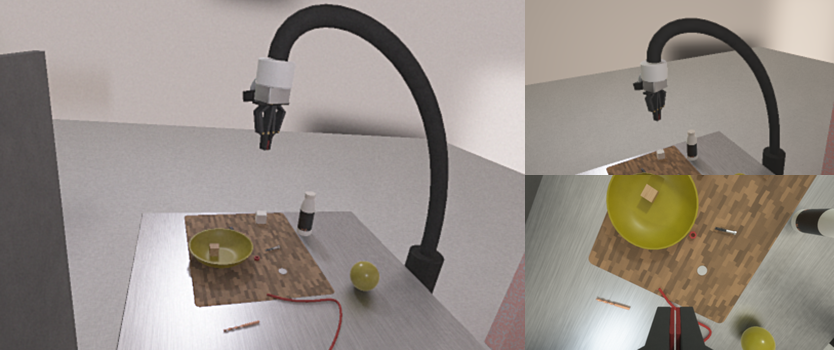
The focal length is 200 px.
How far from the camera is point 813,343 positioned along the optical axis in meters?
0.45

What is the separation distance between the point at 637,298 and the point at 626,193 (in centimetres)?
21.2

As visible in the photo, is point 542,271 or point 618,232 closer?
point 618,232

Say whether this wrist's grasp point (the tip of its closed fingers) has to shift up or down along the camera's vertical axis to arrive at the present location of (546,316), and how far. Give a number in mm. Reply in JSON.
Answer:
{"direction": "down", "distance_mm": 89}

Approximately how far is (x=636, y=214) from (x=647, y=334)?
0.26m

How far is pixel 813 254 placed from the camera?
39.4 centimetres

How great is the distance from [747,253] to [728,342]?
0.687ft

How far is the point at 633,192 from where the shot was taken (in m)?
0.36

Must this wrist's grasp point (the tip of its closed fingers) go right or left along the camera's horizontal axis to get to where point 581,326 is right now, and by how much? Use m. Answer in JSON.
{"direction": "left", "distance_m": 0.215}

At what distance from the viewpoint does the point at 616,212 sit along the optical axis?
13.82 inches

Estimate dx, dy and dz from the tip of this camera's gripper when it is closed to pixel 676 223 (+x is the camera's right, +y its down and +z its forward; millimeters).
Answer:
(-3, -103, 270)

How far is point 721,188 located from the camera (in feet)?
1.19

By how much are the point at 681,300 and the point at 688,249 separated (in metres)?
0.11

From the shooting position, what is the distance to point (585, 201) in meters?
0.37

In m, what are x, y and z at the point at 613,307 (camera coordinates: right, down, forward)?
(-0.142, 0.097, 0.424)

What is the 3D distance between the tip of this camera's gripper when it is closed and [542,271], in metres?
0.41

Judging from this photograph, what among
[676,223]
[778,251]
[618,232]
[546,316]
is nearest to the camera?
[618,232]

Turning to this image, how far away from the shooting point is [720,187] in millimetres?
363

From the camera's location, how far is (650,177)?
0.35m

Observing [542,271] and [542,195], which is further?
[542,271]

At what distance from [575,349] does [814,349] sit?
0.55 meters

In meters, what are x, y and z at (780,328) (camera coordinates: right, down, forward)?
(0.223, 0.148, 0.436)

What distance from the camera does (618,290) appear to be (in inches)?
16.29

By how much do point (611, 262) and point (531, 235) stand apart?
6.37 inches

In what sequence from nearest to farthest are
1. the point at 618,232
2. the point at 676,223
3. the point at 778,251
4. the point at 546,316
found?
1. the point at 618,232
2. the point at 676,223
3. the point at 778,251
4. the point at 546,316

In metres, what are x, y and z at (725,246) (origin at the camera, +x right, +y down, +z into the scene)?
(0.090, -0.032, 0.390)

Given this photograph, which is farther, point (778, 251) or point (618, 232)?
point (778, 251)
